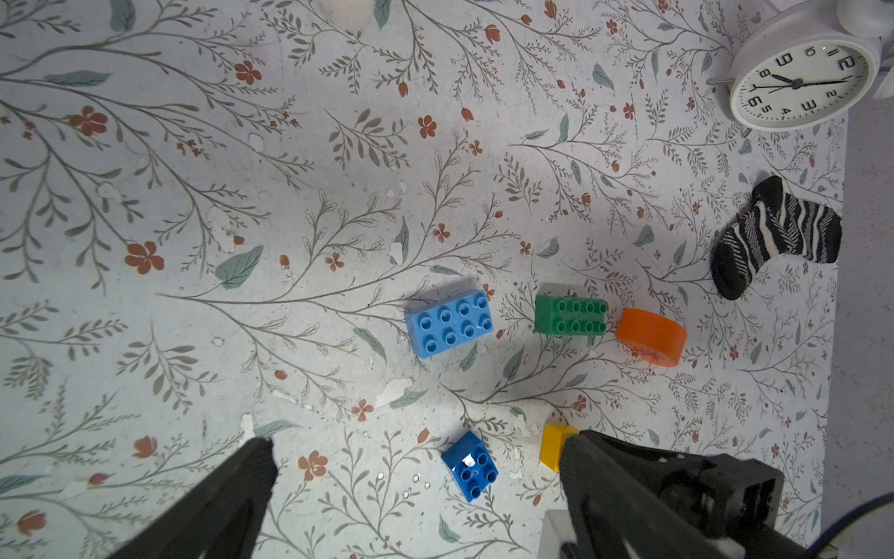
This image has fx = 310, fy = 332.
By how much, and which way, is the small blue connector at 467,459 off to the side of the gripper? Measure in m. 0.032 m right.
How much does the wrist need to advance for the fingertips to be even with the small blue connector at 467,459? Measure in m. 0.092 m.
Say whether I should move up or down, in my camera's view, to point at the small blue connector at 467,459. Down.
